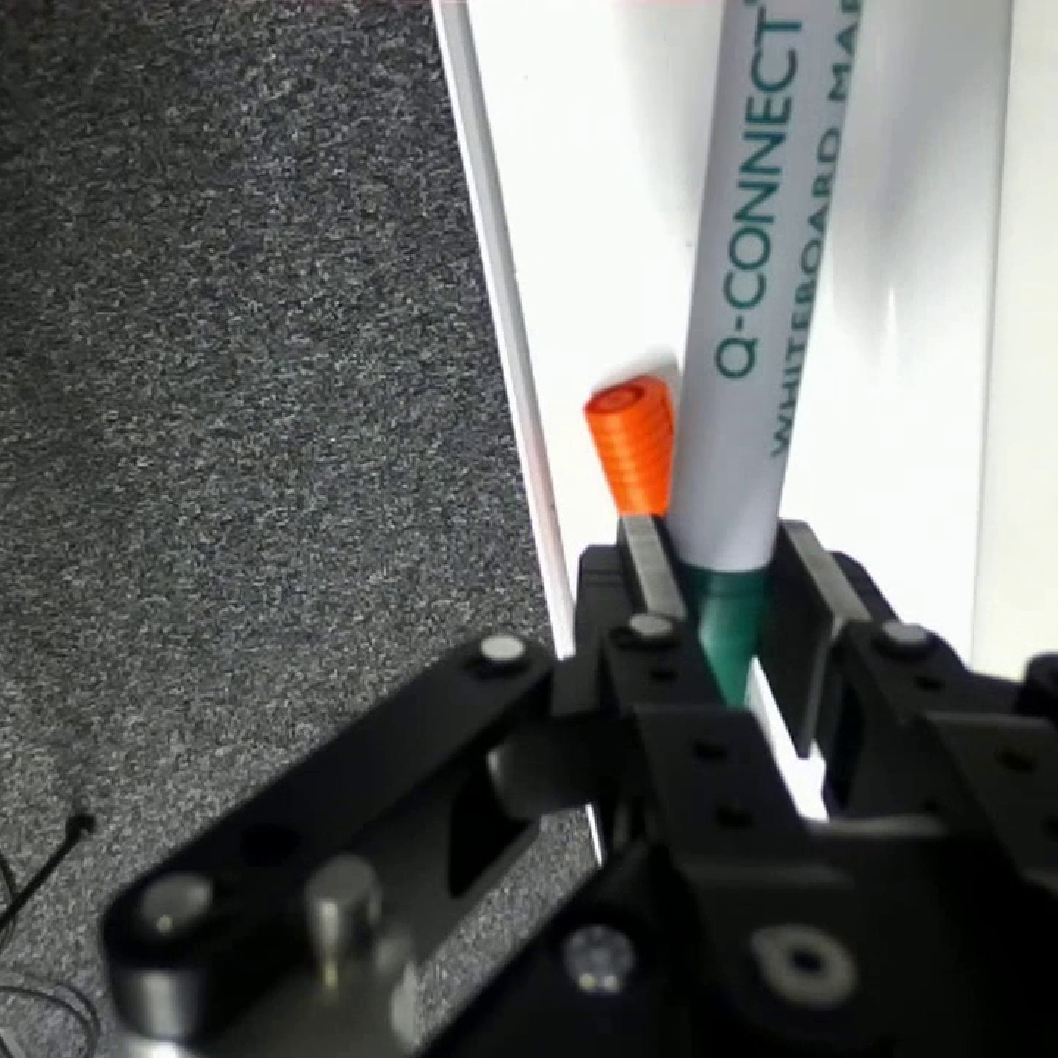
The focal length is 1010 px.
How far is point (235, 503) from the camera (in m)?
0.942
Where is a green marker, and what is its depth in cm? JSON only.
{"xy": [753, 310], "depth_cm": 14.5}
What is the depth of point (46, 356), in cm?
85.2
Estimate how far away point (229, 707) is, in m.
1.047
